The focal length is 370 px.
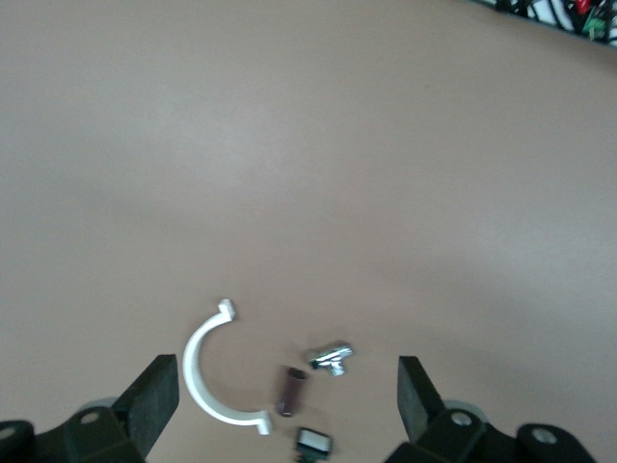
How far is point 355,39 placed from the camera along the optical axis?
50.3cm

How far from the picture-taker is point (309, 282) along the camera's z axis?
53.2cm

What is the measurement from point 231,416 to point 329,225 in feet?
1.024

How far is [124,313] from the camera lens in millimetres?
562

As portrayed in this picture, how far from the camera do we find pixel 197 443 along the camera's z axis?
22.27 inches

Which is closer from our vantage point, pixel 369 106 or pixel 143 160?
pixel 369 106

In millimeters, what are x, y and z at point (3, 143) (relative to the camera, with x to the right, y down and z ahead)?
(-466, -140, 560)

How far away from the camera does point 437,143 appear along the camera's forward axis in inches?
19.78

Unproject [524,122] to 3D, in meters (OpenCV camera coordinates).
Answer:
(0.282, -0.150, 0.490)

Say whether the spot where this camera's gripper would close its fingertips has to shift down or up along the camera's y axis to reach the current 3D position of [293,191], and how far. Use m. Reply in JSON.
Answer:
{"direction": "up", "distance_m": 0.124}

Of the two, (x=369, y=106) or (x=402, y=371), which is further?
(x=369, y=106)

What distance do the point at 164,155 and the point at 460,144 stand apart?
41.4 cm

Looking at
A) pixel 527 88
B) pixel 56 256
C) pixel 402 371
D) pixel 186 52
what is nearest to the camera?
pixel 402 371

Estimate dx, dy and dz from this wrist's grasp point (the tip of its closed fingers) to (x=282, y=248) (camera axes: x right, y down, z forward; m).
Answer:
(-0.030, -0.044, 0.368)

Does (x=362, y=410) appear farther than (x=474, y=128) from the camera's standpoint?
Yes

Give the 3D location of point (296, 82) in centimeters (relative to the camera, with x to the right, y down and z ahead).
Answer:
(-2.1, -21.1, 51.4)

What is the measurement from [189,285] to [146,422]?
1.450 ft

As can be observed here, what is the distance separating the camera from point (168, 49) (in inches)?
20.75

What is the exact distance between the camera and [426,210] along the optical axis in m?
0.510

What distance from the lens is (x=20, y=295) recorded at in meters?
0.576

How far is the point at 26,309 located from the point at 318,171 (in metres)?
0.501

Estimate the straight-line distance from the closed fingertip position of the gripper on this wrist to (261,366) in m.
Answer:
0.409

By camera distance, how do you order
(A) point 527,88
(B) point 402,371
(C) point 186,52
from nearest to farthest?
(B) point 402,371 < (A) point 527,88 < (C) point 186,52

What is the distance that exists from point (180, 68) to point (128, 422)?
524 millimetres

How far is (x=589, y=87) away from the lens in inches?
18.90

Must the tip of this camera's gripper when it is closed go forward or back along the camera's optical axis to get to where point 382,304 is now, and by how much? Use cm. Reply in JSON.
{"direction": "forward", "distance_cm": 36.0}

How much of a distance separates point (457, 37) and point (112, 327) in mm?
644
